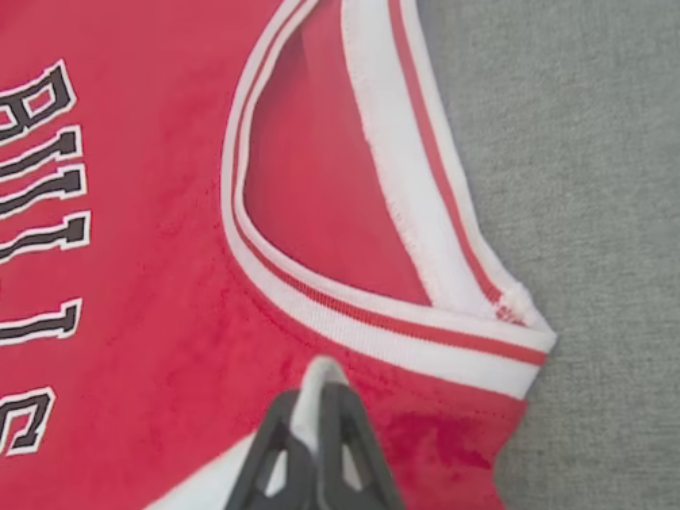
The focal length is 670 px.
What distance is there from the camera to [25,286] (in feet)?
0.716

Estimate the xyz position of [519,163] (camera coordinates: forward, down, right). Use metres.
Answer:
(0.171, -0.023, 0.045)

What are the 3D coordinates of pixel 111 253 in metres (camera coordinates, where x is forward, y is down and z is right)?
(0.206, 0.000, -0.071)

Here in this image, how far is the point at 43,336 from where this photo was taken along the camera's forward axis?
0.684 ft

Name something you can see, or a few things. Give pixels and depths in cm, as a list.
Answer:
- garment (143,145): 21.5 cm

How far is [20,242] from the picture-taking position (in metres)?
0.226

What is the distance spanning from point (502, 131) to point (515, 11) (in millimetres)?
35

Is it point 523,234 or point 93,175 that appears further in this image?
point 93,175

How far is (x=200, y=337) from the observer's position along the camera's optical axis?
184 mm

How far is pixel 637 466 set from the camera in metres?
0.141

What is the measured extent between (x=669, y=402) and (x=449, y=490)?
0.050 metres

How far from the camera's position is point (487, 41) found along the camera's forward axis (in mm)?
184

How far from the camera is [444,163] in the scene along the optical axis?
0.172m

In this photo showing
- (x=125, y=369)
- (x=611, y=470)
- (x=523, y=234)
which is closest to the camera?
(x=611, y=470)

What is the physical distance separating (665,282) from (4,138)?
0.742 ft

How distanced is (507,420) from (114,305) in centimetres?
11.9

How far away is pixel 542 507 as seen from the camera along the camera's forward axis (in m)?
0.145

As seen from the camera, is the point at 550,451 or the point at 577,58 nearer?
the point at 550,451
